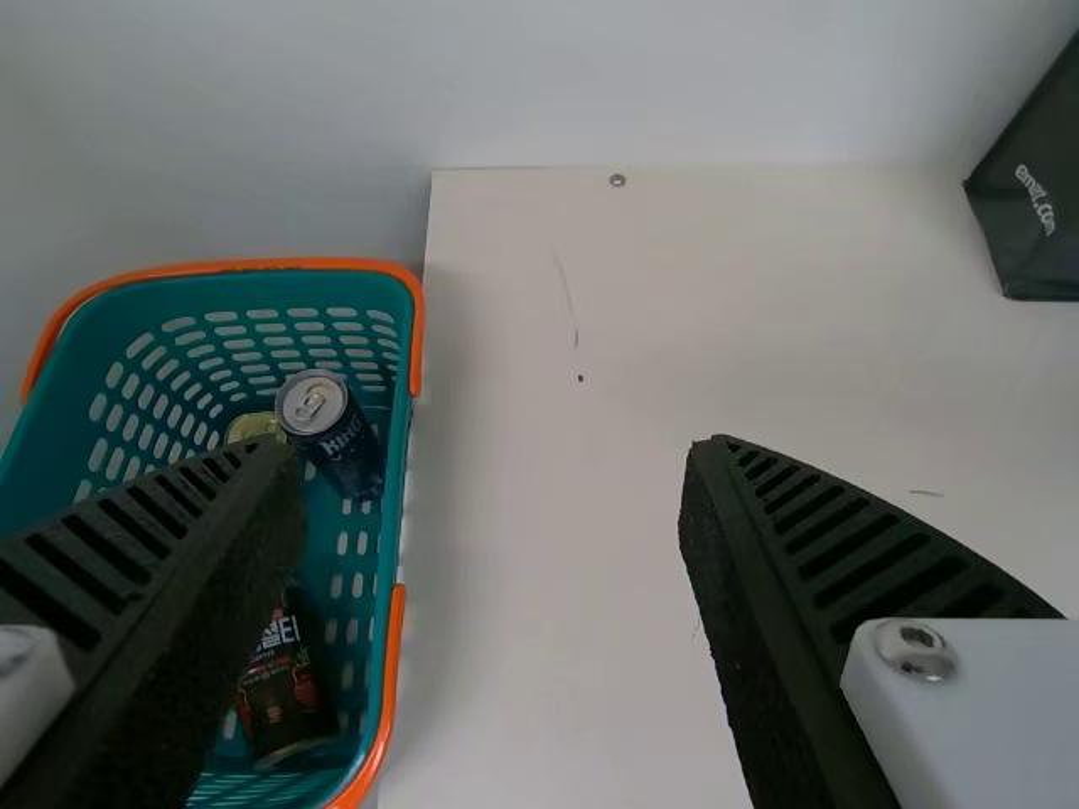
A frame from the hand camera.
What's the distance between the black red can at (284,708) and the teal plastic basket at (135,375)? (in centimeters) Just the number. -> 28.6
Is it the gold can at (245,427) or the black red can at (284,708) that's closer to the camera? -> black red can
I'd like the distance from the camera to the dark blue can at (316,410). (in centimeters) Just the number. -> 48.3
